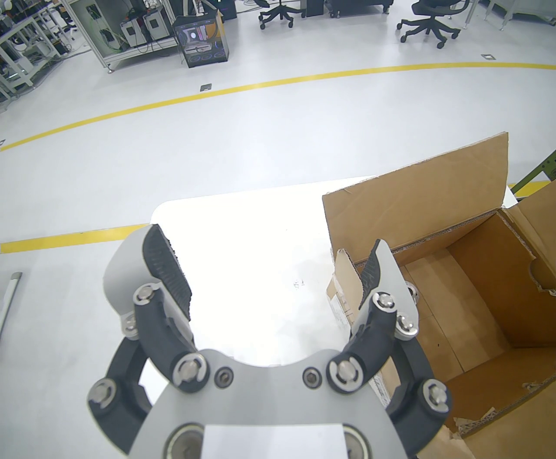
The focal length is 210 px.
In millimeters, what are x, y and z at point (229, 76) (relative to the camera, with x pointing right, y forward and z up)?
(-425, 2062, 1592)

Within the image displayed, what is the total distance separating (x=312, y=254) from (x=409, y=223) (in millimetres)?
223

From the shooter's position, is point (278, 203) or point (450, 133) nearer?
point (278, 203)

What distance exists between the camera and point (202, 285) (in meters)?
0.491

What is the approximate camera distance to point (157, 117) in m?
1.857

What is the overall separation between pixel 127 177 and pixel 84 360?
1227 mm

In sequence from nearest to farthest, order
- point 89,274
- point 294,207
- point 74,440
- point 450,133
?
point 294,207
point 74,440
point 89,274
point 450,133

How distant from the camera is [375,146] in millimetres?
1442

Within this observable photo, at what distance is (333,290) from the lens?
384 millimetres

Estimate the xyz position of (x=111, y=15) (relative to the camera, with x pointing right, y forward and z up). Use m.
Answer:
(-1.800, 2.053, 2.441)

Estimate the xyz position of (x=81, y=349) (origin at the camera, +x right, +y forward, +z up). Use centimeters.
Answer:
(-100.7, 102.4, -62.1)

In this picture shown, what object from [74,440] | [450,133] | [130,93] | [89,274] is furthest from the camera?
[130,93]

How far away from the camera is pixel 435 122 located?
4.934 ft

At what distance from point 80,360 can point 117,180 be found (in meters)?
1.218

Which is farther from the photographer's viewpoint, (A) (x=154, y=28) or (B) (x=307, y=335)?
(A) (x=154, y=28)

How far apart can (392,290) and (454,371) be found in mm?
456

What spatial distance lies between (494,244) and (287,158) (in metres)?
1.275

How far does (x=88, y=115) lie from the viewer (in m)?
2.026

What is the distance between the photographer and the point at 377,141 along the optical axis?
57.57 inches

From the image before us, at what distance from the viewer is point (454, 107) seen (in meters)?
1.568

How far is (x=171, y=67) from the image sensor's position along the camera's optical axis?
2.287 meters

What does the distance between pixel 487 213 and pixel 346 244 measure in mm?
259

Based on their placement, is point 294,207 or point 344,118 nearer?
point 294,207
